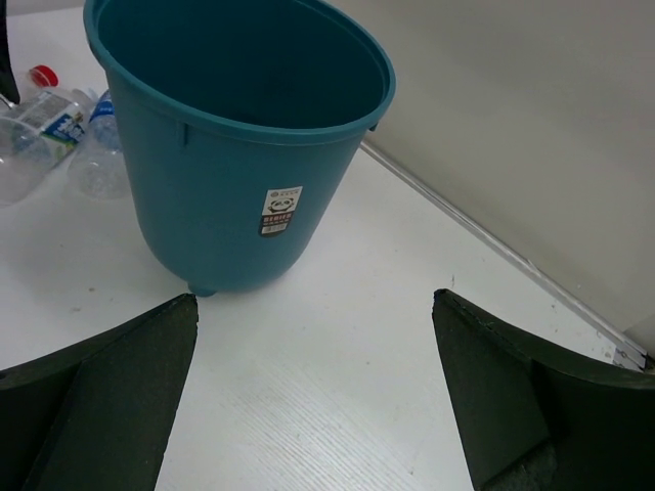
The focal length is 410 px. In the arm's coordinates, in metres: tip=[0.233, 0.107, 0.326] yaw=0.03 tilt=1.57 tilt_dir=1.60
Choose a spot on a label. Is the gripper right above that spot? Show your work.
Label: pixel (280, 204)
Going straight down, the gripper lands at: (227, 473)
Offset right in the image ≈ -0.001 m
Offset up in the image ≈ 0.166 m
Image right, in the arm's axes = (cos(yaw), sin(yaw)) = (cos(0.03), sin(0.03)) = (1.000, 0.030)
Image up, in the arm's axes = (-sin(yaw), cos(yaw)) = (-0.030, 1.000)
Move = offset right × image right + offset up × image up = -0.001 × (1.000, 0.030) + 0.166 × (-0.030, 1.000) = (-0.006, 0.166) m
Goal = tip + move = (0.233, 0.107) + (-0.006, 0.166) = (0.227, 0.273) m
Distance to move = √((-0.006)² + 0.166²) = 0.166 m
Lined up (within 0.02 m)? 0.166 ≥ 0.02, so no
